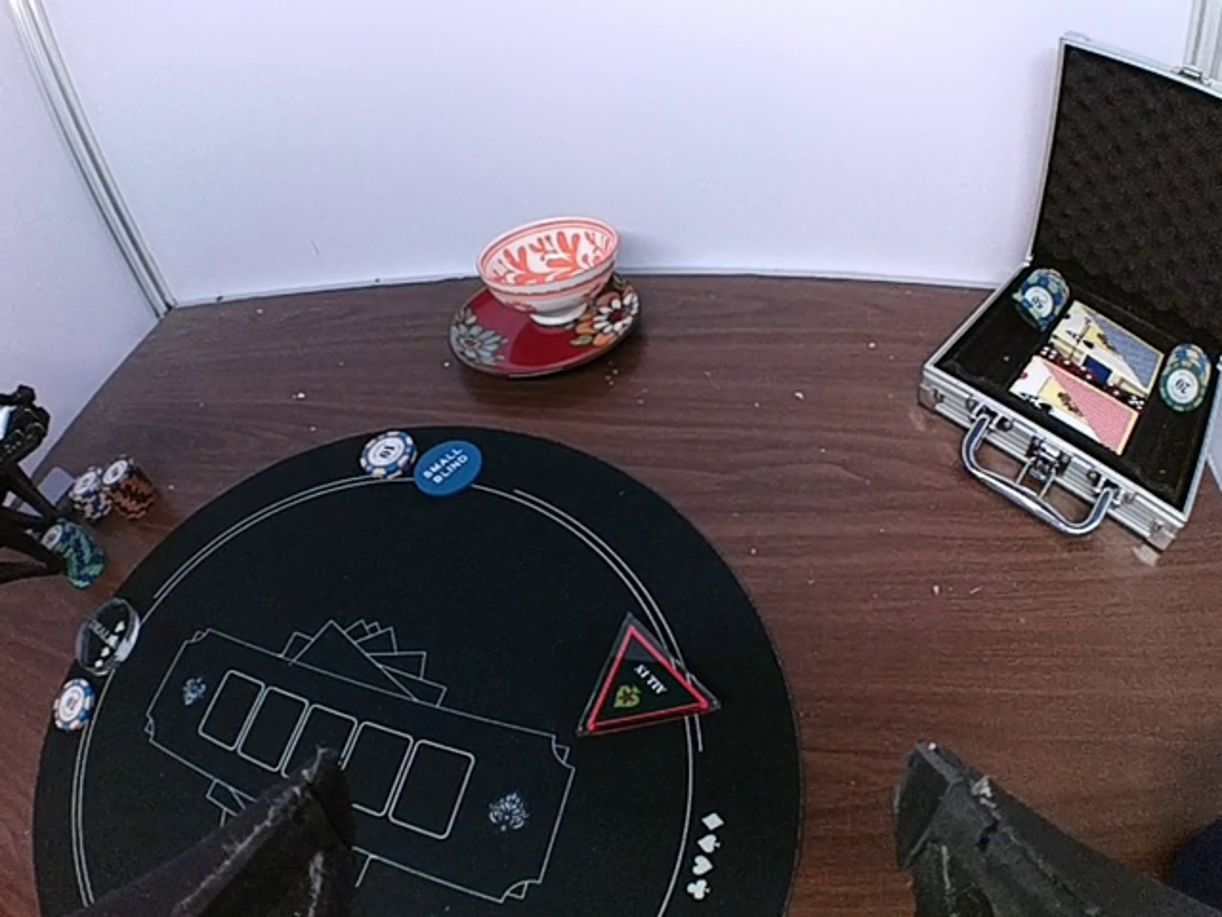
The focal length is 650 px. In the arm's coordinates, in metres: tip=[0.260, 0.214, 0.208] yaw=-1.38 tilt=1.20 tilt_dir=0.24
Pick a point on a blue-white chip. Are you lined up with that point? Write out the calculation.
Blue-white chip: pixel (447, 469)
Where the gripper would land, going straight down: (691, 904)
Offset right in the image ≈ -0.144 m
Offset up in the image ≈ 0.269 m
Image right, in the arm's axes = (cos(yaw), sin(yaw)) = (cos(-1.38), sin(-1.38)) = (0.190, -0.982)
Image up, in the arm's axes = (-sin(yaw), cos(yaw)) = (0.982, 0.190)
Move = offset right · image right + offset up · image up = -0.144 · (0.190, -0.982) + 0.269 · (0.982, 0.190) = (0.237, 0.193) m
Target = tip + move = (0.260, 0.214) + (0.237, 0.193) = (0.497, 0.407) m
Distance to move = √(0.237² + 0.193²) = 0.306 m
Lined up (within 0.02 m)? 0.306 ≥ 0.02, so no
